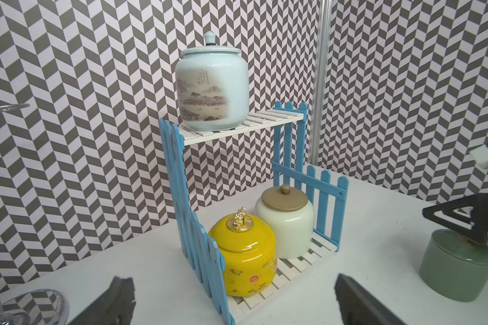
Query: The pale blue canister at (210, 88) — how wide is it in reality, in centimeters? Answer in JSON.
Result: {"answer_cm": 11.9}
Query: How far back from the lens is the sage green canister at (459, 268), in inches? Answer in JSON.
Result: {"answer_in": 13.4}
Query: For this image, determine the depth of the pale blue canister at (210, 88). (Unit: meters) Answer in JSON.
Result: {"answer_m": 0.313}
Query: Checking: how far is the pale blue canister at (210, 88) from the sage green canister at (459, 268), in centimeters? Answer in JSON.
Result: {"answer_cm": 48.1}
